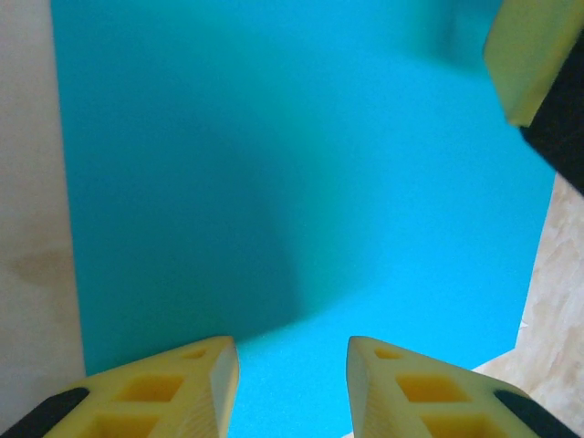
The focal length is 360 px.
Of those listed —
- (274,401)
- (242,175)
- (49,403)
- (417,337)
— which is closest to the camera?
(49,403)

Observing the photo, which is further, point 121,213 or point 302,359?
point 302,359

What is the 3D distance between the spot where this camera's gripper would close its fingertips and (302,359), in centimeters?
1.7

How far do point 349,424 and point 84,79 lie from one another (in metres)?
0.13

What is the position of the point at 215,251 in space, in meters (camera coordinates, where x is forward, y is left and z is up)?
(0.084, 0.016, -0.007)

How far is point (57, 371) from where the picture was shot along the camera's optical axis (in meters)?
0.07

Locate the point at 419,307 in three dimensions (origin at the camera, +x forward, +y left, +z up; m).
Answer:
(0.134, -0.050, -0.032)

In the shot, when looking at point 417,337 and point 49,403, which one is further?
point 417,337

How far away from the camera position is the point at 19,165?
61 mm

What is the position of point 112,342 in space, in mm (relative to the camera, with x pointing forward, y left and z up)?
(77, 37, -26)

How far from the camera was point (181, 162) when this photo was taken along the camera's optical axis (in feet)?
0.25

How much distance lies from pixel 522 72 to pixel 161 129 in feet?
0.26

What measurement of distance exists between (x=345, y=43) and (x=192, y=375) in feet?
0.28

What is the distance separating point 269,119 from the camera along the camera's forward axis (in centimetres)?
8.3

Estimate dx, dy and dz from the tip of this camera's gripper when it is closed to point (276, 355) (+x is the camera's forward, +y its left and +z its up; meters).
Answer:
(0.008, 0.004, -0.004)

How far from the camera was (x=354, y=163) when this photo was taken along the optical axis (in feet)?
0.33

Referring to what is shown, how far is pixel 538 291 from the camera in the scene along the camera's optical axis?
0.19 metres

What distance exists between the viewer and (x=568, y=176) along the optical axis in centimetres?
7.4

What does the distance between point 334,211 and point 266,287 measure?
0.03 m

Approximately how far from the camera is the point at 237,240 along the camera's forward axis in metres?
0.09

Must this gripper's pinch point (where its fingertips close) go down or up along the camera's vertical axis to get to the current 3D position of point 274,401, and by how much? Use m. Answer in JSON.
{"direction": "down", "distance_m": 0.019}

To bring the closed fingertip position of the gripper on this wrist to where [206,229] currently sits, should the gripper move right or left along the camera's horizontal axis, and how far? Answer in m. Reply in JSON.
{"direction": "left", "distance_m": 0.019}

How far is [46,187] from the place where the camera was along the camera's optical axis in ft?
0.21

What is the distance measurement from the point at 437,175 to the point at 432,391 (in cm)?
7.3

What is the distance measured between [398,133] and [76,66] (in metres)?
0.08

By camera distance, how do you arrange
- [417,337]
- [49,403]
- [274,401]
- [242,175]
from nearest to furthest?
1. [49,403]
2. [242,175]
3. [274,401]
4. [417,337]

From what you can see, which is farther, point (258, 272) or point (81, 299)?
point (258, 272)
